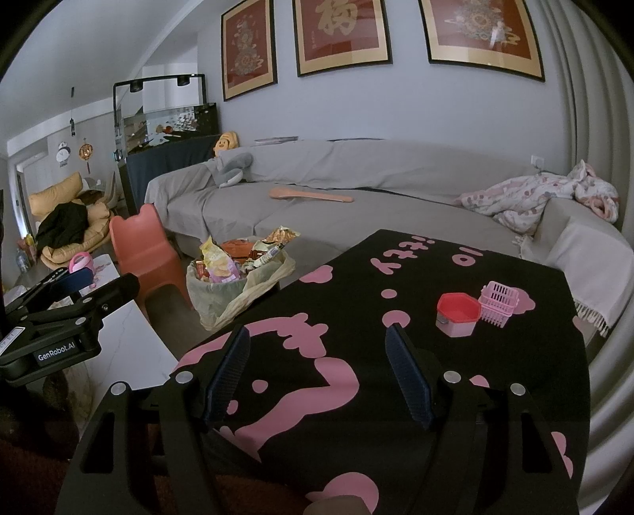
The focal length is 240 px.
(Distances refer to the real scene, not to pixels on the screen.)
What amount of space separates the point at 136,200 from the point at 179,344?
134.9 centimetres

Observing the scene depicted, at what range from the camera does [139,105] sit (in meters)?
2.143

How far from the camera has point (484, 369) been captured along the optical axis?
0.751 feet

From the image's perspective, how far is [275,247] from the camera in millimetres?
488

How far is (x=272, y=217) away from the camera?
1.005 meters

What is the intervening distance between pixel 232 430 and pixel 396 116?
5.072 feet

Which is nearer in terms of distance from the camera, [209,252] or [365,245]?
[209,252]

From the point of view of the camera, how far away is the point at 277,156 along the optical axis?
1.531m

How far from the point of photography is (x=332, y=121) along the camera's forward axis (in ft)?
4.723

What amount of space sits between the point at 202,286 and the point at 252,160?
4.877 ft

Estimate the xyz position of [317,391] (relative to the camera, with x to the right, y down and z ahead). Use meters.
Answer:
(0.000, 0.137, 0.245)

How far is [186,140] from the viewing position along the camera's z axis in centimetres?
178.0

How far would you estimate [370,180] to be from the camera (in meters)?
1.225

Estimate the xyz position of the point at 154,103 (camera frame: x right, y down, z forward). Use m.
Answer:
(-2.237, -2.242, 2.257)

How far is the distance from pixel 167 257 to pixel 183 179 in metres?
0.936

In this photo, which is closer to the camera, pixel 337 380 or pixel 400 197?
pixel 337 380

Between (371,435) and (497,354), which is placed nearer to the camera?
(371,435)

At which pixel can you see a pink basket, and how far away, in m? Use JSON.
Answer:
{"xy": [498, 303], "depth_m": 0.282}
